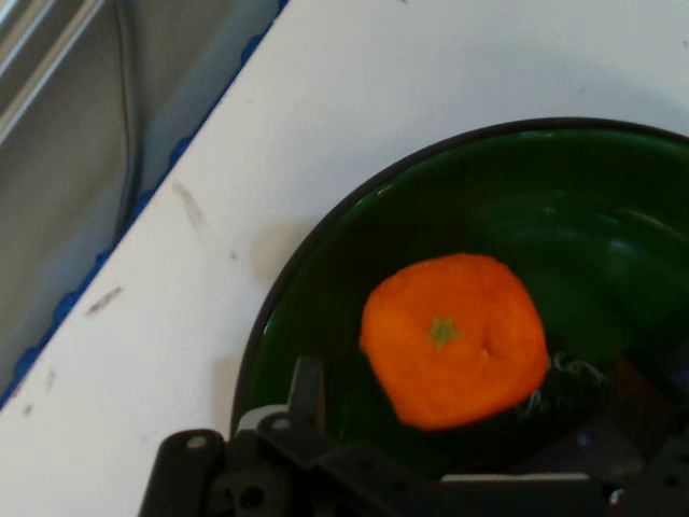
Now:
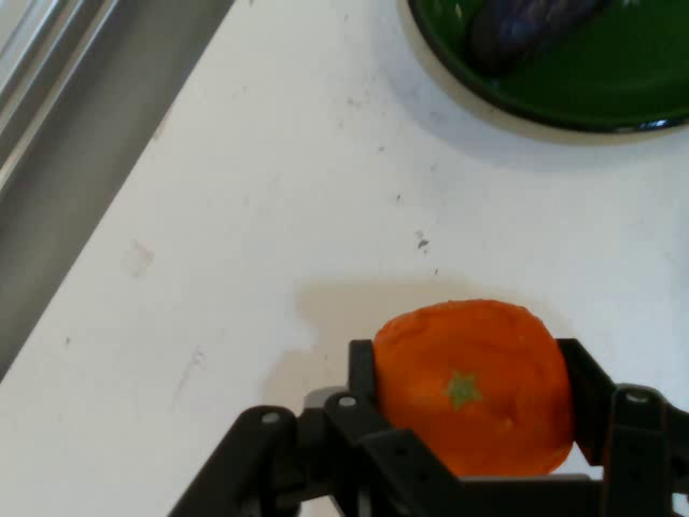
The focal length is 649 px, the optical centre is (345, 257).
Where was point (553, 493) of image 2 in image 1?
on the gripper
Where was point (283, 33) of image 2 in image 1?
[69, 473]
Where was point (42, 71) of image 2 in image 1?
out of view
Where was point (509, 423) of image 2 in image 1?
moved
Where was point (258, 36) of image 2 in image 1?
[33, 469]
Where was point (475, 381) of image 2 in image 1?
moved
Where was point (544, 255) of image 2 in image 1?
out of view
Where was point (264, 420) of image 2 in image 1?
on the gripper
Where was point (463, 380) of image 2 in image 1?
moved
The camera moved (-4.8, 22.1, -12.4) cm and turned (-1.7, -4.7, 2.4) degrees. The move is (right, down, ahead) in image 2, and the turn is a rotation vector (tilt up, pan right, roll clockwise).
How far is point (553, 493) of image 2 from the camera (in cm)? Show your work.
In image 1: it moves with the camera, so can't triangulate
Depth ≈ 10.5 cm
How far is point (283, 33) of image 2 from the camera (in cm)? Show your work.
In image 1: (69, 473)
Lens distortion: small
With the camera's turn undone = (69, 473) rotated by (1.7, 4.7, -2.4) degrees = (141, 456)
Parallax in y = 456 - 33 = 423 px
Pixels from centre = 456 - 257 = 199 px
Depth = (focal length · move down - pixels from centre · move ahead) / parallax = (649 · 22.1 - 199 · (-12.4)) / 423 = (14342.9 - (-2467.6)) / 423 = 16810.5 / 423 = 39.7 cm
